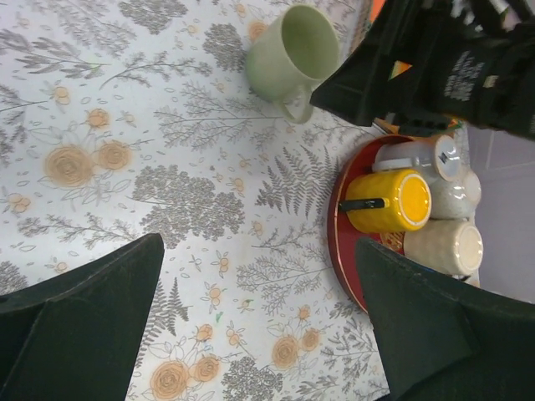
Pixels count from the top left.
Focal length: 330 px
Leave the leftmost of the two items and take the other. Which one gets taken, the yellow mug located at (385, 200) or the pale green ceramic mug located at (285, 53)?
The yellow mug.
If this picture were rotated 180 degrees, would the yellow mug located at (385, 200) end up to the left or right of the pale green ceramic mug located at (285, 53)?
Left.
